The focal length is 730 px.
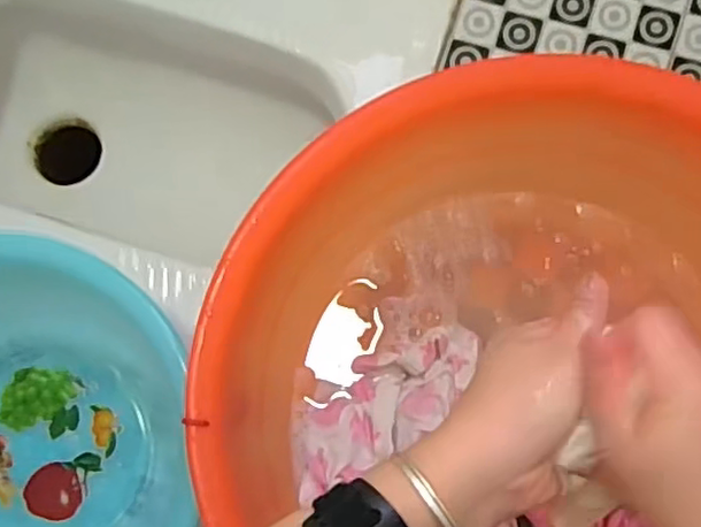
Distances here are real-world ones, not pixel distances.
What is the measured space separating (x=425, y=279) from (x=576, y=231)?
13.6cm

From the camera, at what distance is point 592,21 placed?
2.252 feet

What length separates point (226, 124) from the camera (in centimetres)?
87.5

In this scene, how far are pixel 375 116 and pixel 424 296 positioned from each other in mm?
154

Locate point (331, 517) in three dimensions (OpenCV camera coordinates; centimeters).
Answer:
(-0.9, 11.4, 30.9)

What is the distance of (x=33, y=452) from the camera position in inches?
24.53

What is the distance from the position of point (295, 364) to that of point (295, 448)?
2.78 inches

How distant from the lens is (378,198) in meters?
0.603

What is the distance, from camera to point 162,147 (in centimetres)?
89.3

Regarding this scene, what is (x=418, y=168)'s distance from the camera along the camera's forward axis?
0.607m

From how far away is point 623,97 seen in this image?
550mm

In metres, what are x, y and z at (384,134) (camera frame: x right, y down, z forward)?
(0.025, -0.091, 0.563)

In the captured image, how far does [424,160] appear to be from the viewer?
1.974 feet

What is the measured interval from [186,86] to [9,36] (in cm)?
18.3

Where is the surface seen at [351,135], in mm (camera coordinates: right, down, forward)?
(0, -87, 546)

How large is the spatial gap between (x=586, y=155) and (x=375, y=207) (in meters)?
0.170

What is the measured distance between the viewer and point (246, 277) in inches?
20.48

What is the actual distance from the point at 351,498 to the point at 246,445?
230mm
